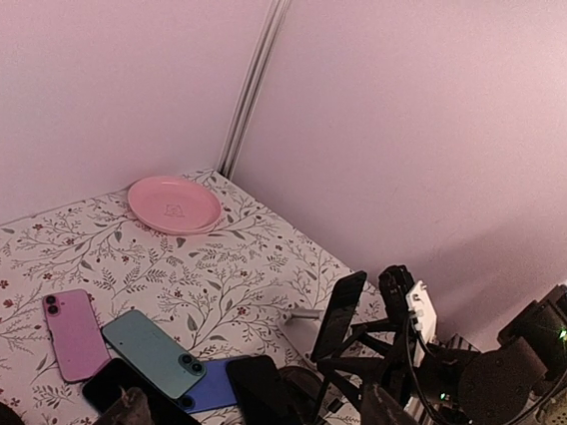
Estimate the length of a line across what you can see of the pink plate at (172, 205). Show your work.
Physical span ≈ 19.2 cm
Opposite edges: (130, 205), (220, 205)
Span in the image = 220 − 130 = 90 px
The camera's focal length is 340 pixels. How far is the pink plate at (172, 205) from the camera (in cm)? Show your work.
Distance from the camera = focal length × physical span ÷ span in the image = 340 × 19.2 ÷ 90 = 72.5 cm
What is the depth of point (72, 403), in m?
0.333
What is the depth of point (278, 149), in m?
0.823
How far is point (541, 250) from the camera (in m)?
0.501
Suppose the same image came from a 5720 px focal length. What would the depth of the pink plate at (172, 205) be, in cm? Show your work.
Distance from the camera = focal length × physical span ÷ span in the image = 5720 × 19.2 ÷ 90 = 1220.3 cm
